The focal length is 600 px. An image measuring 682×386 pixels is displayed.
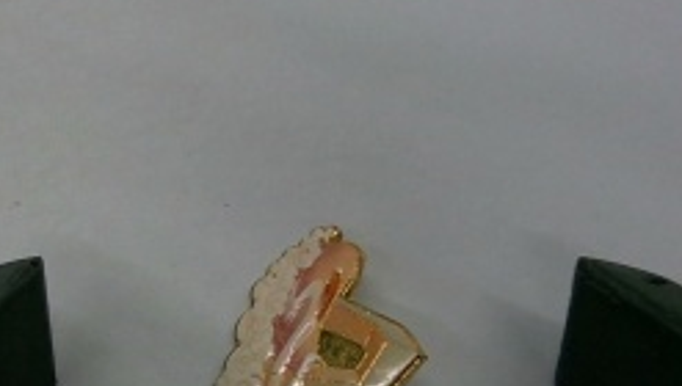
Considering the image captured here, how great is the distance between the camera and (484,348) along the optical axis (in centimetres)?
10.6

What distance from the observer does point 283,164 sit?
119 mm

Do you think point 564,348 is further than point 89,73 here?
No

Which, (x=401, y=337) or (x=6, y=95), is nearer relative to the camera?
(x=401, y=337)

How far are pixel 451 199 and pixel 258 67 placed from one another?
0.160 feet

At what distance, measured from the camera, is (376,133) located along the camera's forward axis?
0.410 ft

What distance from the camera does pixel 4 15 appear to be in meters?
0.127

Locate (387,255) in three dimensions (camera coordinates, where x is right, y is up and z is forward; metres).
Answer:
(0.008, -0.012, 0.112)

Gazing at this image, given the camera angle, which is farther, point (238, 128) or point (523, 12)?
point (523, 12)

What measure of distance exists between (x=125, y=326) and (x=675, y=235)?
10.4 cm

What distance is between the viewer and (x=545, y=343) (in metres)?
0.108

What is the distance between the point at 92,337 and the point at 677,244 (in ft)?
0.358

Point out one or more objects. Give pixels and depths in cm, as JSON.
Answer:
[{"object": "small enamel pin", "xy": [313, 334], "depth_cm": 9.4}]

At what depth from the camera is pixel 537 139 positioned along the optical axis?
0.426 ft

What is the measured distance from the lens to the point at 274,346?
0.094 meters

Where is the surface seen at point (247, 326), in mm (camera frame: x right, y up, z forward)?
(-16, -22, 98)

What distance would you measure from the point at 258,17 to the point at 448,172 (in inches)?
2.14

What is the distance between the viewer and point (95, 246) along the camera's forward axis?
4.10 inches
